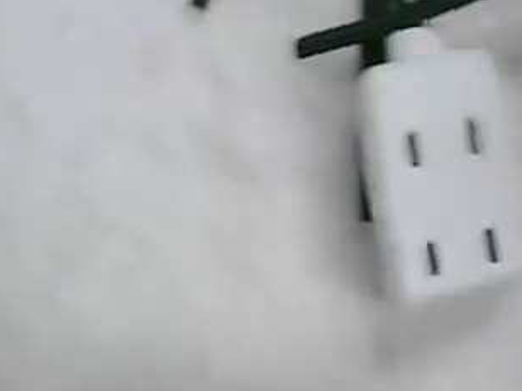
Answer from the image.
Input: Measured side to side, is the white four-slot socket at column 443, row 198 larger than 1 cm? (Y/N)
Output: Y
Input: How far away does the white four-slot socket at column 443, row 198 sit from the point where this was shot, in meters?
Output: About 0.167 m.
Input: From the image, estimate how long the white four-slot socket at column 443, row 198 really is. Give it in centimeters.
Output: Maybe 5.3 cm.
